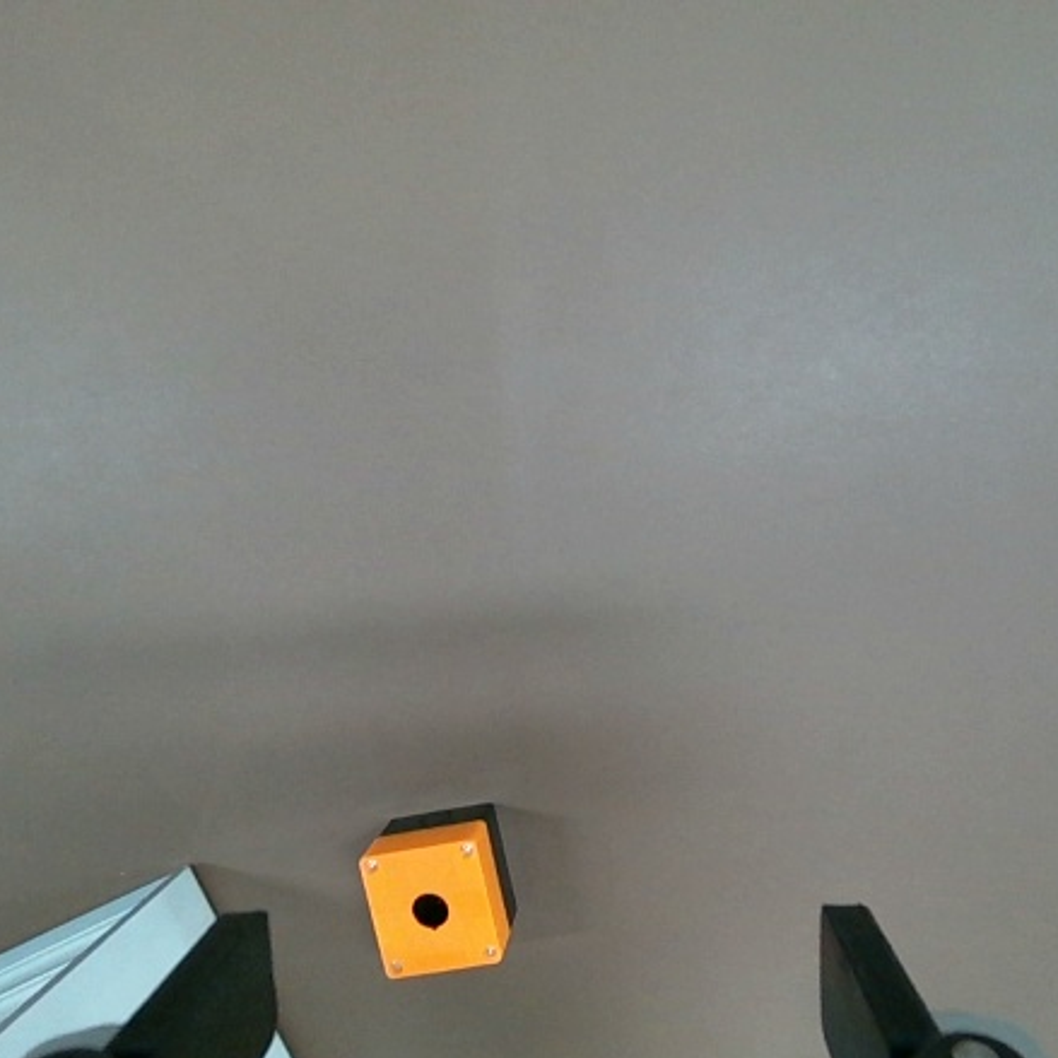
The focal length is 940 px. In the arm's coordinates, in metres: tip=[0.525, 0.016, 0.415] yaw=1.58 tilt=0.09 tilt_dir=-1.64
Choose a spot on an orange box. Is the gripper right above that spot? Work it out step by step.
Orange box: pixel (435, 873)
Spot straight below the gripper: (642, 603)
Offset right in the image ≈ -0.120 m
Offset up in the image ≈ -0.152 m
Image right, in the arm's axes = (cos(yaw), sin(yaw)) = (cos(1.58), sin(1.58)) = (-0.009, 1.000)
Image up, in the arm's axes = (-sin(yaw), cos(yaw)) = (-1.000, -0.009)
Move = offset right × image right + offset up × image up = -0.120 × (-0.009, 1.000) + (-0.152) × (-1.000, -0.009) = (0.153, -0.119) m
Target = tip + move = (0.525, 0.016) + (0.153, -0.119) = (0.678, -0.103) m
Distance to move = √(0.153² + (-0.119)²) = 0.194 m
Lined up (within 0.02 m)? 0.194 ≥ 0.02, so no
